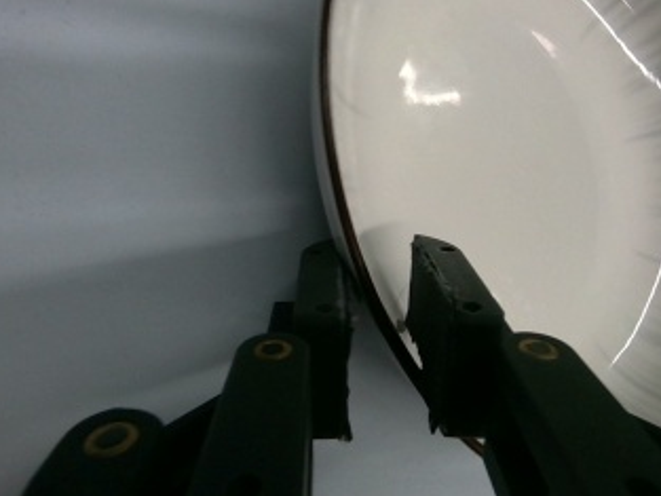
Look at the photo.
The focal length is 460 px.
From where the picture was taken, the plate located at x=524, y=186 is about 0.175m away.
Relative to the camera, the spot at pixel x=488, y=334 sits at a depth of 0.071m.
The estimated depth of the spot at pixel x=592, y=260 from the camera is 0.188m.
